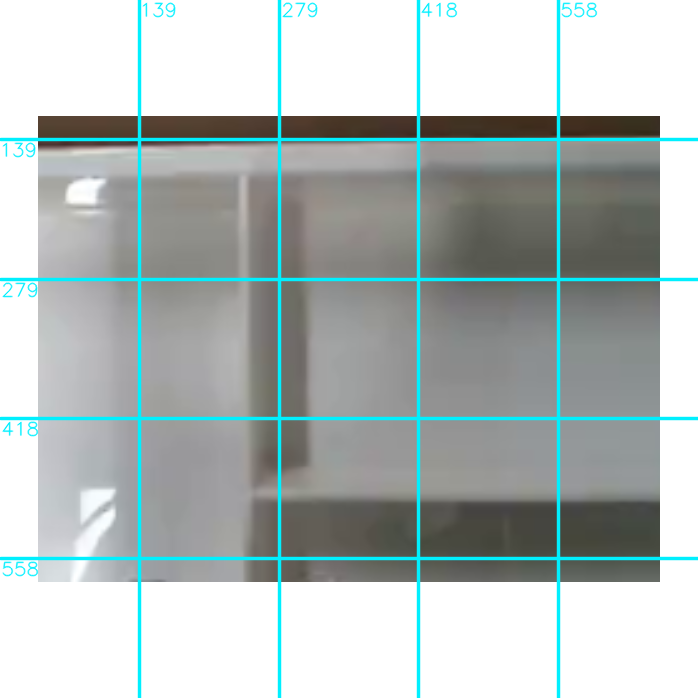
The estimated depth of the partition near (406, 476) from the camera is 20.4 centimetres.
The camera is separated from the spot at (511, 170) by 19.0 centimetres.
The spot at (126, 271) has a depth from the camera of 20.0 centimetres.
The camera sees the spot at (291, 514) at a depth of 20.4 centimetres.
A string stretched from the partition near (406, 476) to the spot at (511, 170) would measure 7.6 centimetres.
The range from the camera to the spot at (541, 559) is 20.7 centimetres.
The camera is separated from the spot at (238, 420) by 20.3 centimetres.
